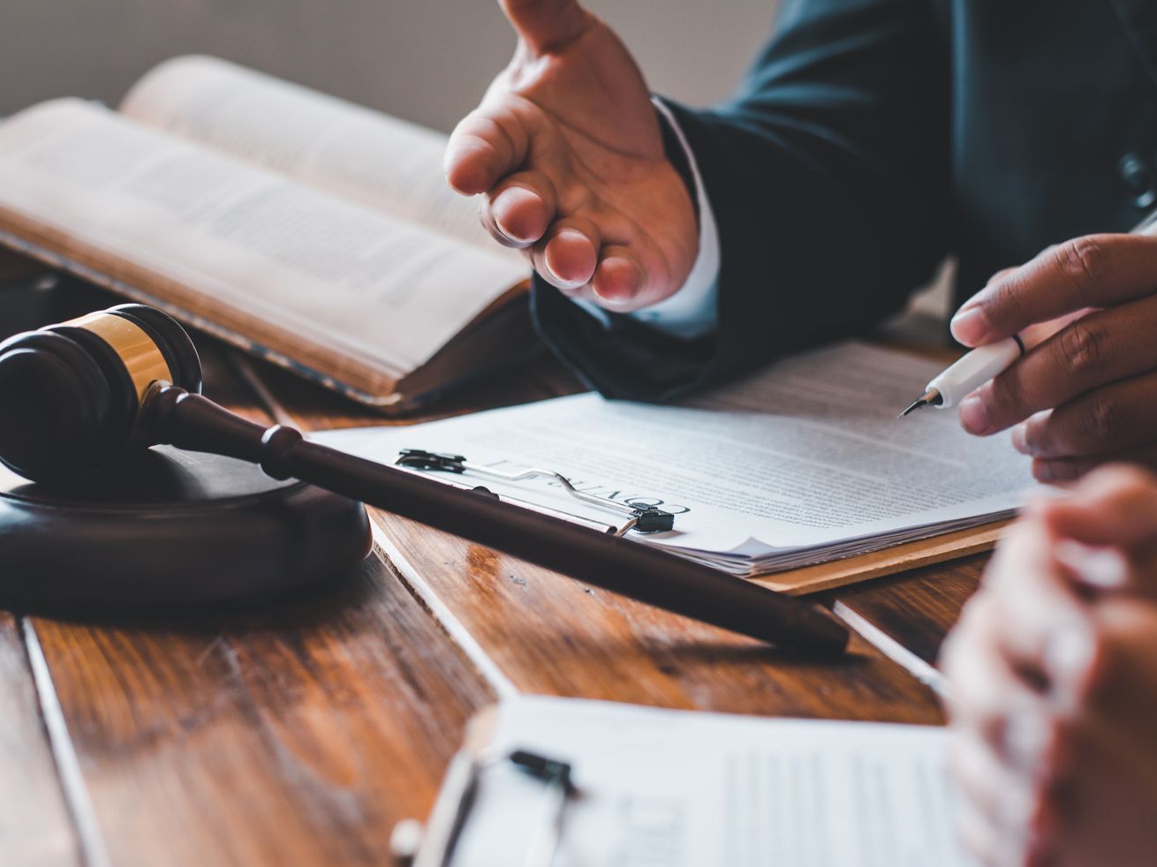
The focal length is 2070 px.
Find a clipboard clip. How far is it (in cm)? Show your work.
Position in the image: (462, 465)
Opposite edges: (401, 448), (676, 523)
Apparent size = √((676 - 401)² + (523 - 448)²) = 285 px
True size ≈ 8.8 cm
Distance from the camera = focal length · true size / apparent size = 2070 · 8.8 / 285 = 63.9 cm
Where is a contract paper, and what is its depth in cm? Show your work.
Position in the image: (746, 461)
Opposite edges: (319, 435), (1026, 465)
Apparent size = √((1026 - 319)² + (465 - 435)²) = 708 px
True size ≈ 24.3 cm
Distance from the camera = focal length · true size / apparent size = 2070 · 24.3 / 708 = 71.0 cm
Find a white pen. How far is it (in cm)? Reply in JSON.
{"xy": [1013, 349], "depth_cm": 68.9}
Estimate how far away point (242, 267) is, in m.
0.832
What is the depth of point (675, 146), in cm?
82.9
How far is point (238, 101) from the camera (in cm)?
103.7
